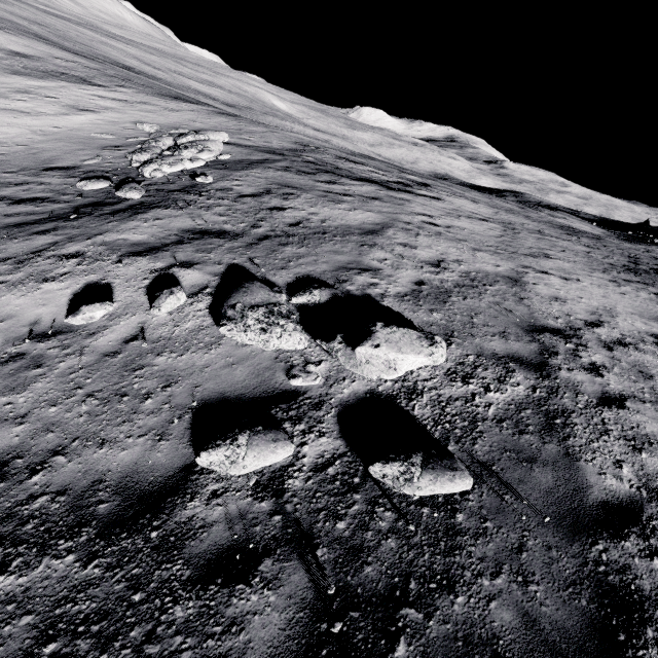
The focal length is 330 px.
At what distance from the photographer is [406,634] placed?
2752 millimetres

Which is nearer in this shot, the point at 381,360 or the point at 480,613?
the point at 480,613

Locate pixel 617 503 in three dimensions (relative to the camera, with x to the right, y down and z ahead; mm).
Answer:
(3299, 1994, 3764)

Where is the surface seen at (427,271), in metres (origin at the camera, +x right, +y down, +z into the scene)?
(2.48, -1.44, 8.30)

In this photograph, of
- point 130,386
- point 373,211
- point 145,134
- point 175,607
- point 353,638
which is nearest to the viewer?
point 353,638

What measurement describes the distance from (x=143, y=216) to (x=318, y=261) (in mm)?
5023

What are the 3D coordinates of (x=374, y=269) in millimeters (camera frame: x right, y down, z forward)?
(1077, -1392, 7746)

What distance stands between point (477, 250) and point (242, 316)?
8039 millimetres

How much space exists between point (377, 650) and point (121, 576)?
2399 millimetres

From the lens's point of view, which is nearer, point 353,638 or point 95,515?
point 353,638

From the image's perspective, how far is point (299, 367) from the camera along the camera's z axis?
5.07 metres

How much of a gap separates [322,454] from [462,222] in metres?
12.3

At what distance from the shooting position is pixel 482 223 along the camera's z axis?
14.7 m

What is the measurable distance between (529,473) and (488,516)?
883 millimetres

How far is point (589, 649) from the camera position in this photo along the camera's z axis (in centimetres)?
269

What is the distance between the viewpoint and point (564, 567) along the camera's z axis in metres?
3.18

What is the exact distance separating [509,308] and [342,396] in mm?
4896

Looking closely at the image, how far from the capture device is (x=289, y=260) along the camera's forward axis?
25.2ft

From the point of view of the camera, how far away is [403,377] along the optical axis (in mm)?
5125

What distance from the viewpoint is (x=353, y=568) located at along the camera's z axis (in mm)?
3152

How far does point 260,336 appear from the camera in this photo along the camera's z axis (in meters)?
5.36

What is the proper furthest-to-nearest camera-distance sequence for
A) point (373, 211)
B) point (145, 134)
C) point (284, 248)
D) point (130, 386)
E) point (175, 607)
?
point (145, 134), point (373, 211), point (284, 248), point (130, 386), point (175, 607)
